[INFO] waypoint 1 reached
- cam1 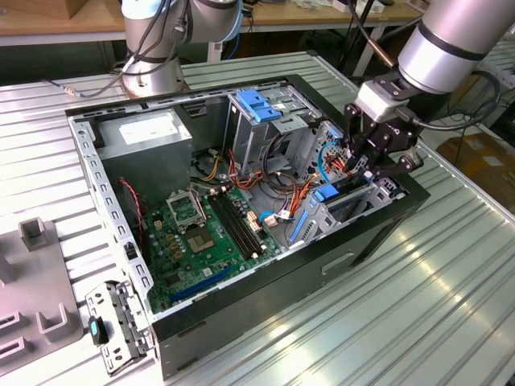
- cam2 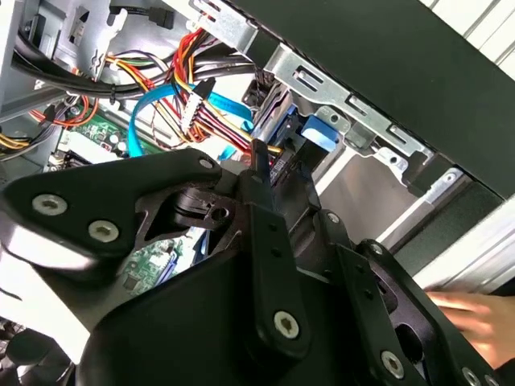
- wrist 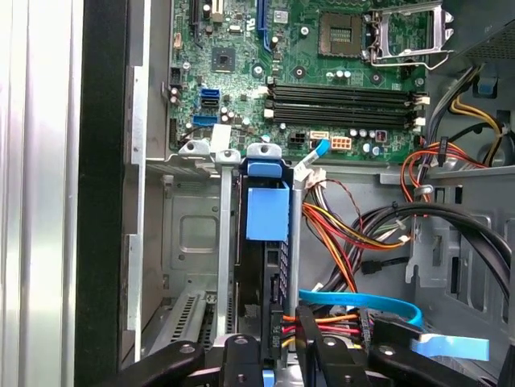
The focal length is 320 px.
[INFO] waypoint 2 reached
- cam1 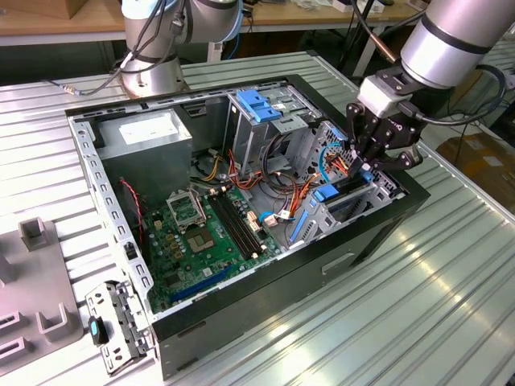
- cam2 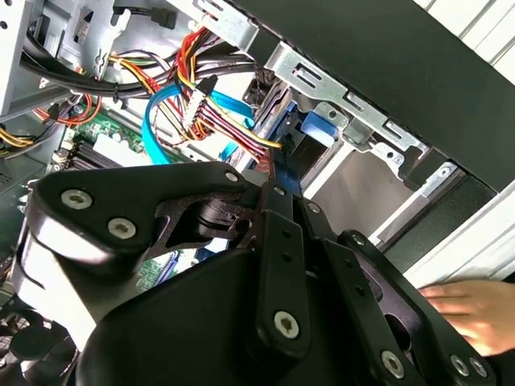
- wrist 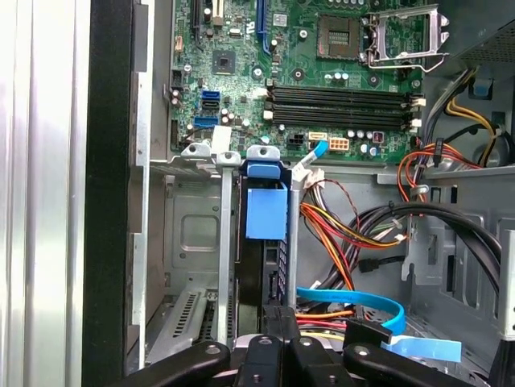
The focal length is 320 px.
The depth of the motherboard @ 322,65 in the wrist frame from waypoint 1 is 0.300 meters.
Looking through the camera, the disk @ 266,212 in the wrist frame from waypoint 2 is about 0.164 meters away.
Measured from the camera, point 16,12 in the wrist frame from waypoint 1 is 0.297 meters away.
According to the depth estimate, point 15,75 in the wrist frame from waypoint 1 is 0.298 meters from the camera.
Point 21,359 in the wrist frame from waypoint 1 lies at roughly 0.304 meters from the camera.
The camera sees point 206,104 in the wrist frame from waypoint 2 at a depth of 0.291 meters.
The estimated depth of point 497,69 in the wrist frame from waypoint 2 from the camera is 0.305 meters.
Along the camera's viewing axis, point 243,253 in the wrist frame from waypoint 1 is 0.162 meters out.
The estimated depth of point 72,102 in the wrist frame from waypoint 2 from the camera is 0.308 meters.
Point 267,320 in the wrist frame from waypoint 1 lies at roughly 0.163 meters from the camera.
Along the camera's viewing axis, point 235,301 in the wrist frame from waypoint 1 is 0.163 meters out.
